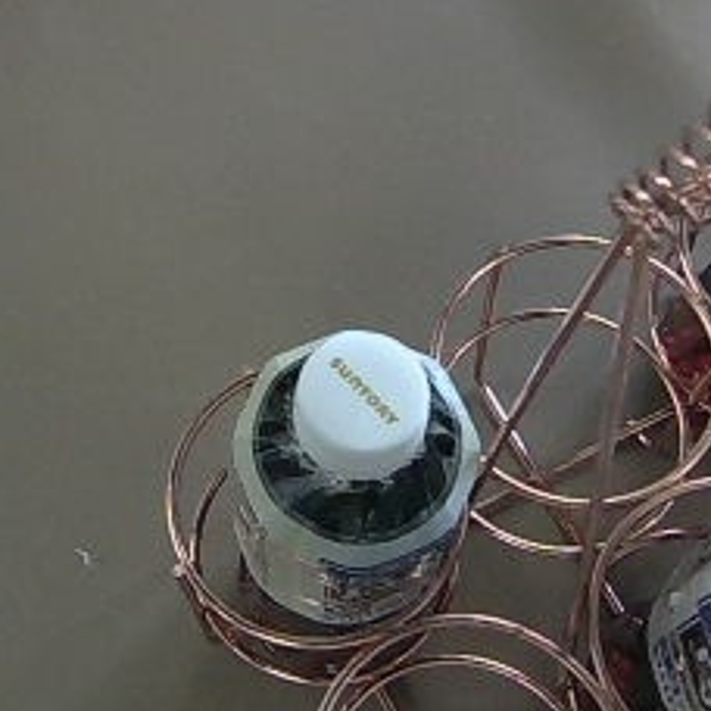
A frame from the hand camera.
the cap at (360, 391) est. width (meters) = 0.03
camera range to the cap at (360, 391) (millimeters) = 323
